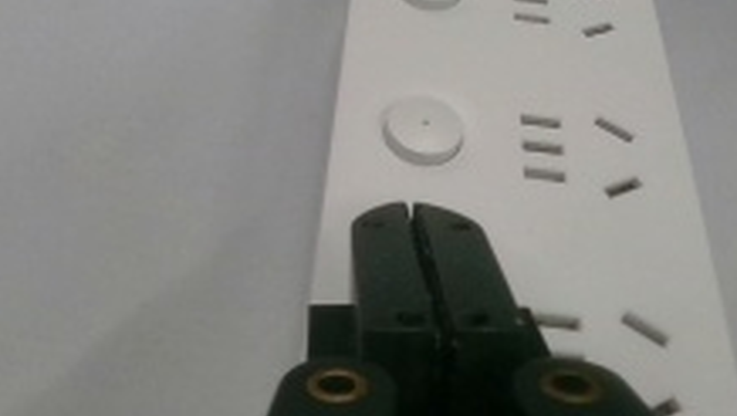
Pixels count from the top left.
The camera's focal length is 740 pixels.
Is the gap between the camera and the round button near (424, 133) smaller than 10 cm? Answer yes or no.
No

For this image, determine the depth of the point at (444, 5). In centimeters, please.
15.4 cm

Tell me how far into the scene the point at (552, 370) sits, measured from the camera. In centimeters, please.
7.3 cm

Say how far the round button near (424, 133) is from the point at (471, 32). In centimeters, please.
3.2 cm

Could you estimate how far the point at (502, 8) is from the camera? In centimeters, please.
15.7 cm

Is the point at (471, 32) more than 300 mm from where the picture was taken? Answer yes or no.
No

